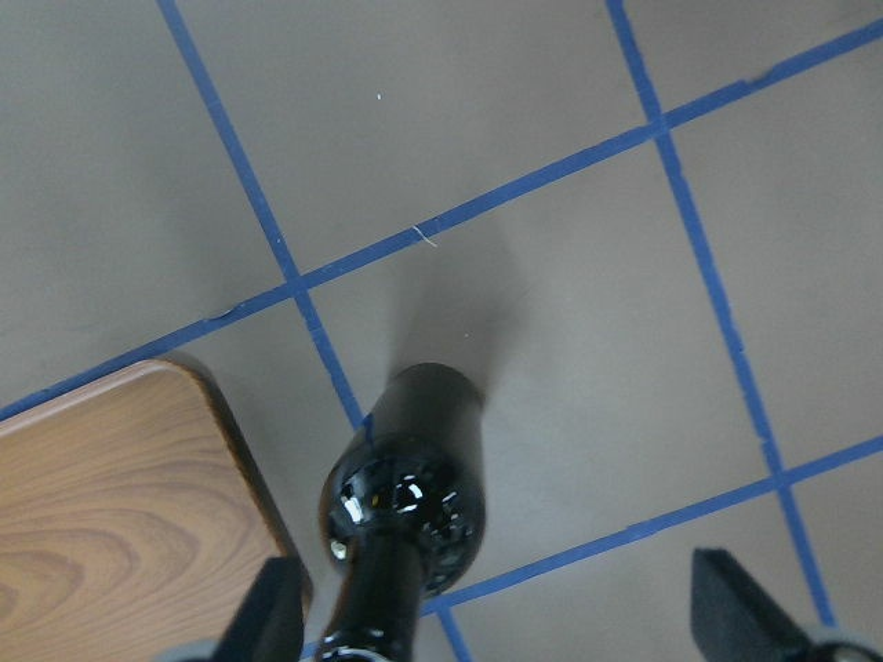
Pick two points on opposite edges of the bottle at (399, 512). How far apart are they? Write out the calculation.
Actual span ≈ 6.9 cm
Endpoints: (320, 510), (483, 516)
Apparent span = √((483 − 320)² + (516 − 510)²) = 163 px
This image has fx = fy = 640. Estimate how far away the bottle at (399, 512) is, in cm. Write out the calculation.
Distance = focal length × actual span / apparent span = 640 × 6.9 / 163 = 27.1 cm
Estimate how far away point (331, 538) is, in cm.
26.4
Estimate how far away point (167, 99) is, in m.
0.393
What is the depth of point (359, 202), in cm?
39.9
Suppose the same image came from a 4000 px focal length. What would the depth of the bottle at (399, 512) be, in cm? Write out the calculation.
Distance = focal length × actual span / apparent span = 4000 × 6.9 / 163 = 169.3 cm
